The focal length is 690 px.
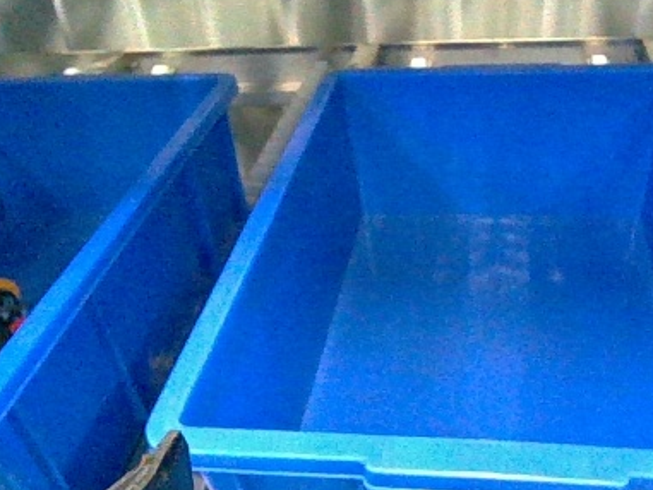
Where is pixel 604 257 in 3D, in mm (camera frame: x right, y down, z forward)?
(289, 12, 684)

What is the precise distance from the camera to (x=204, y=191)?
64.7cm

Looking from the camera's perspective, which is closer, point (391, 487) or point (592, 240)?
point (391, 487)

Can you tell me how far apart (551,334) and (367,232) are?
0.843 ft

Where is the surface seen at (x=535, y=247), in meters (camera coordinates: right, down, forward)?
(0.225, 0.002, 0.718)

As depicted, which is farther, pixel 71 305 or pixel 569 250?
pixel 569 250

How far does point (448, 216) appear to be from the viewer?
2.596 ft

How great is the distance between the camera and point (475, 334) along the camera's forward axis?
0.617 metres

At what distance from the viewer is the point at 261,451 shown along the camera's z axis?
32.6 cm

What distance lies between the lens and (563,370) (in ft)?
1.857

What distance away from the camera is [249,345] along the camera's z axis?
1.481ft

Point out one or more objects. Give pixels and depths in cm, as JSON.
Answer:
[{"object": "empty box", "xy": [635, 470], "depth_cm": 28.3}]

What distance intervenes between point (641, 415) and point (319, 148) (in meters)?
0.367

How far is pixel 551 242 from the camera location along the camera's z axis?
0.721m

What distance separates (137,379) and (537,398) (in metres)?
0.316

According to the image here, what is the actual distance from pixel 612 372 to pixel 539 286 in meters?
0.131

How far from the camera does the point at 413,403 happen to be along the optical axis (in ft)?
1.834

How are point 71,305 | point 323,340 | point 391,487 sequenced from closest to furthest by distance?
point 391,487 < point 71,305 < point 323,340
